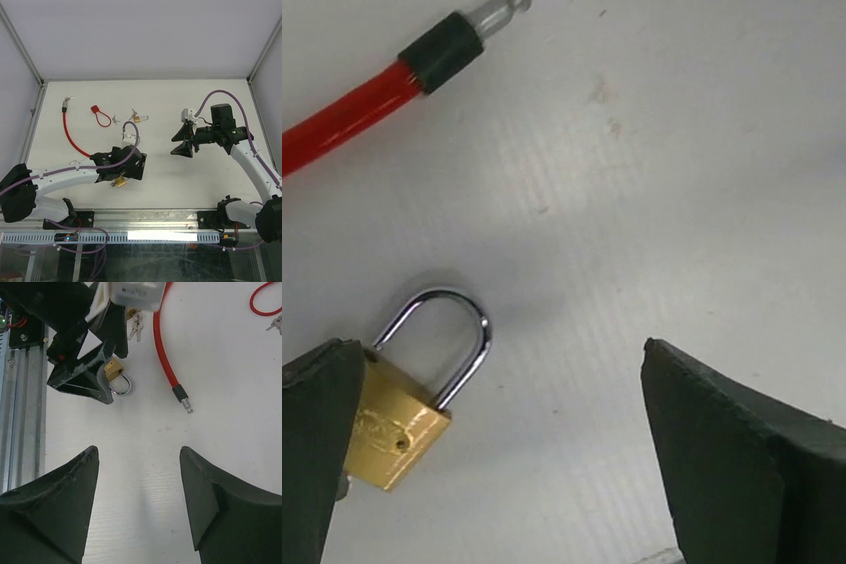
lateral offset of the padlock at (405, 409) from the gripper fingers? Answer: 4 cm left to line up with the padlock at (405, 409).
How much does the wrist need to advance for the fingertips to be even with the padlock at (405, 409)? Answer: It's 1 cm.
